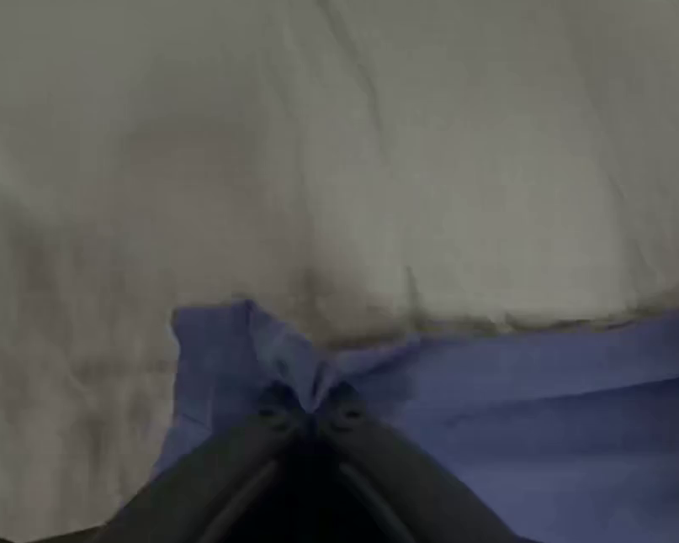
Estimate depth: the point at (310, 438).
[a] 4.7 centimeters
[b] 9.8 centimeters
[b] 9.8 centimeters
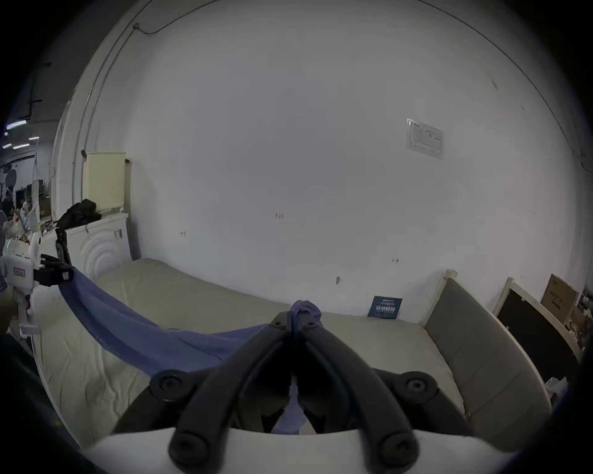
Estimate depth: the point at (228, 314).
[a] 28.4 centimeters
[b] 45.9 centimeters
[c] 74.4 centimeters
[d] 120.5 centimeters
[c] 74.4 centimeters
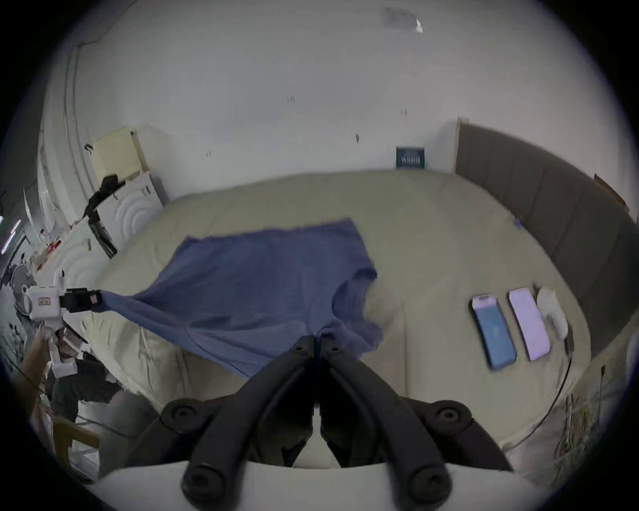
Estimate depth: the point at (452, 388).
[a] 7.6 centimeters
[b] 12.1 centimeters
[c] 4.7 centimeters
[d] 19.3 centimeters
[d] 19.3 centimeters
